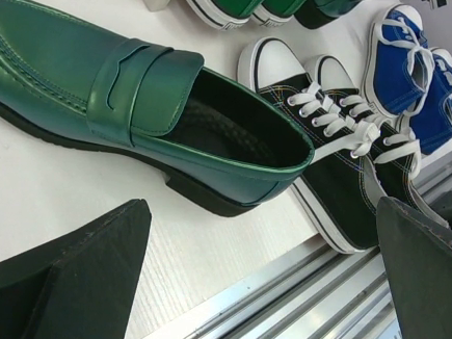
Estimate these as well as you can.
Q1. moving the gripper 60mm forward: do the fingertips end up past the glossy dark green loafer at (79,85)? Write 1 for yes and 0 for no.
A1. 0

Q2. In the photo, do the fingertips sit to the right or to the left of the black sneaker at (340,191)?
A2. Left.

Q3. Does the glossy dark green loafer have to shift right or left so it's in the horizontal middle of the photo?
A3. Right.

